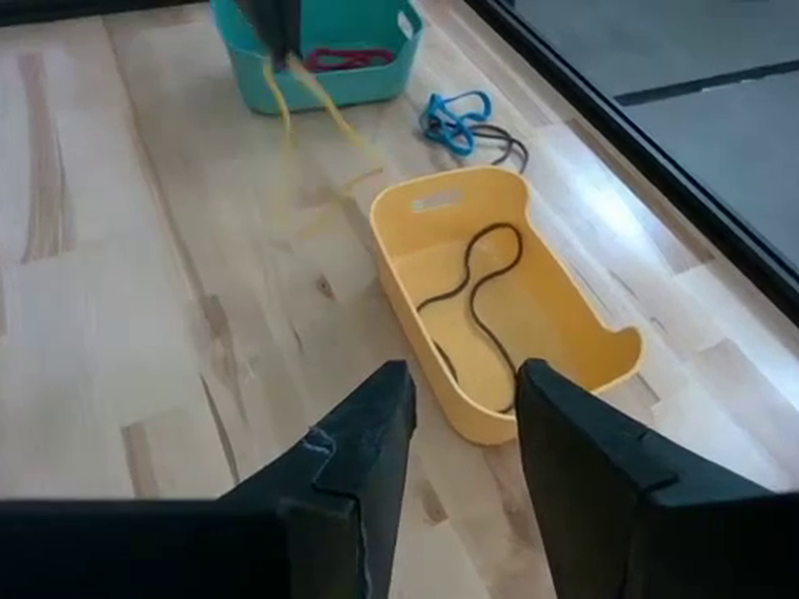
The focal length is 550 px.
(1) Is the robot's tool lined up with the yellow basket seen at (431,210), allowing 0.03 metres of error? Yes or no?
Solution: yes
